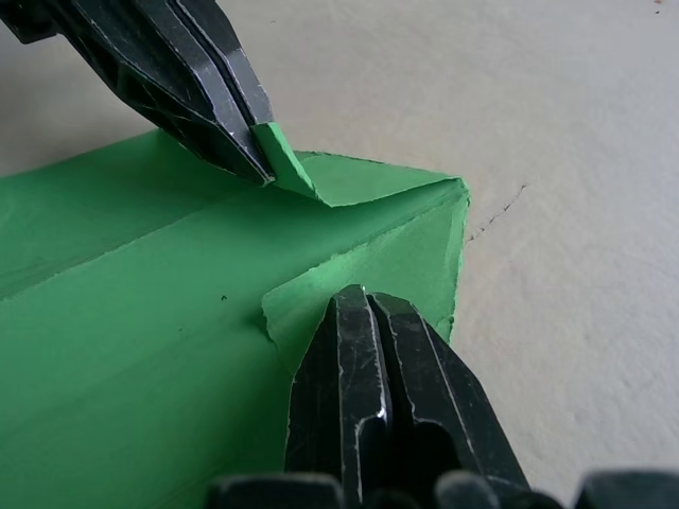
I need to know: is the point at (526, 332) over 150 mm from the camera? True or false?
false

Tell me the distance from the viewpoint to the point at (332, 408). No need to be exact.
I'd say 60 mm.

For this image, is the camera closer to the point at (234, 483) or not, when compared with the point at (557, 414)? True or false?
true

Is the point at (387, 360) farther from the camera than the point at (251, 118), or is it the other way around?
Probably the point at (251, 118).

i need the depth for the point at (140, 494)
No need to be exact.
I'd estimate 84 mm.

